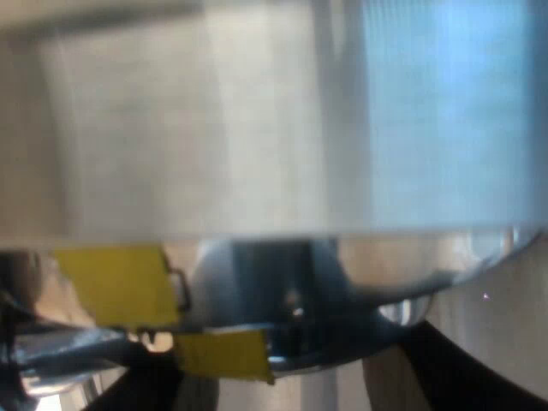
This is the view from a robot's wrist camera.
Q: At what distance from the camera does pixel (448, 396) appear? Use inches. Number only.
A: 3.1
